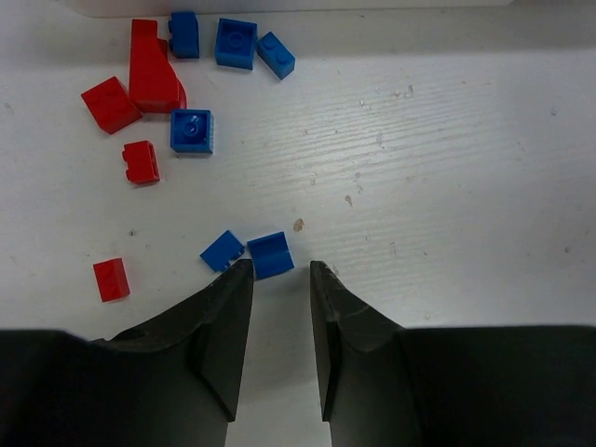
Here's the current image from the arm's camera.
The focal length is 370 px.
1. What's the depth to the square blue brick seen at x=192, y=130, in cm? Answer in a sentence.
The distance from the camera to the square blue brick seen at x=192, y=130 is 14.9 centimetres.
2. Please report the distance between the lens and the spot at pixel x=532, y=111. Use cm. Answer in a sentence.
The spot at pixel x=532, y=111 has a depth from the camera of 16.6 centimetres.
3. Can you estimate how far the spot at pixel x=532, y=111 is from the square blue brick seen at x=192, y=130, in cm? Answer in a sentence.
The actual distance between the square blue brick seen at x=192, y=130 and the spot at pixel x=532, y=111 is close to 15.2 centimetres.
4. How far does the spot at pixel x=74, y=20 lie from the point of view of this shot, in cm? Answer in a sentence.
In camera coordinates, the spot at pixel x=74, y=20 has a depth of 15.3 centimetres.
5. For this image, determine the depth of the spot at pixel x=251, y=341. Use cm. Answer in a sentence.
The spot at pixel x=251, y=341 is at a depth of 15.5 centimetres.
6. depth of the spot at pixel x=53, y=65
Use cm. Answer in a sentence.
Judging by eye, the spot at pixel x=53, y=65 is 15.2 centimetres from the camera.
